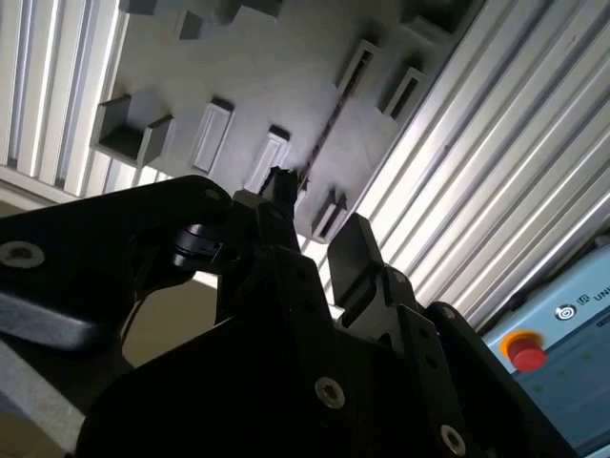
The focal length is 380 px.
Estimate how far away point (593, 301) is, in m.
0.319
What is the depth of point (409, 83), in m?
0.254
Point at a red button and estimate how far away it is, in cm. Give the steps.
Location: (526, 355)
Opposite edges: (519, 339), (534, 370)
Apparent span = √((534 - 519)² + (370 - 339)²) = 34 px
Physical span ≈ 2.9 cm
Distance = focal length × physical span / apparent span = 380 × 2.9 / 34 = 32.4 cm
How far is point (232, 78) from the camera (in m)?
0.271
